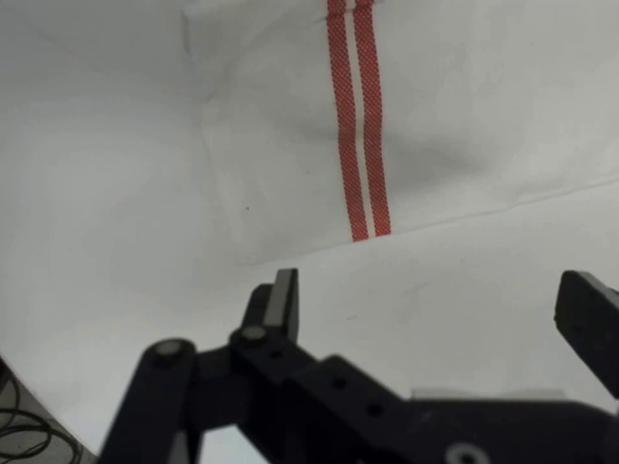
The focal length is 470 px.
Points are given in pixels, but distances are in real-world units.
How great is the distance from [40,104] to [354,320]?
209 millimetres

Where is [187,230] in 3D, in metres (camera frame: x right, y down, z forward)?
(-0.066, -0.001, 0.263)

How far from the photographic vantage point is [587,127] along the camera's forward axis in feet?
0.932

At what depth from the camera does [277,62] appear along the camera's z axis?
0.241m

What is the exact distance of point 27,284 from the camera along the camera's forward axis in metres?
0.260

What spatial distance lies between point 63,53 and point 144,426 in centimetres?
19.9

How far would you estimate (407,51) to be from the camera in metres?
0.249

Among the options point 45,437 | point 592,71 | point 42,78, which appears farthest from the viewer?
point 45,437

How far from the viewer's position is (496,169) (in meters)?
0.283

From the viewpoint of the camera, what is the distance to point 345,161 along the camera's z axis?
265 millimetres

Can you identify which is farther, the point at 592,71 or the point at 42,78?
the point at 592,71

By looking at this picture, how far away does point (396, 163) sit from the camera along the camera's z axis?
270 mm

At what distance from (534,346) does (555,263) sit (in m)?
0.070

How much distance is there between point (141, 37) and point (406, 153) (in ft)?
0.485

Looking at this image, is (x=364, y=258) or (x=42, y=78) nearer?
(x=42, y=78)

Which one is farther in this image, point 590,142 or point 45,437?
point 45,437

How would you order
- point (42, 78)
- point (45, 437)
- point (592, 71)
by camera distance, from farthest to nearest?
point (45, 437), point (592, 71), point (42, 78)

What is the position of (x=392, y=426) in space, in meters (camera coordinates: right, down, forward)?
(0.014, 0.033, 0.079)

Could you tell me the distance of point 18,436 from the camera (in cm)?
121.8

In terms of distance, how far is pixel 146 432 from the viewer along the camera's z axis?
84 mm

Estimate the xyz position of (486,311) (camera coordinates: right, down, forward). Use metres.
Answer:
(0.125, 0.056, 0.326)

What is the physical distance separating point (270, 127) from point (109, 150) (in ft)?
0.263

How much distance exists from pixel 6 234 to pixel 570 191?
32.8cm
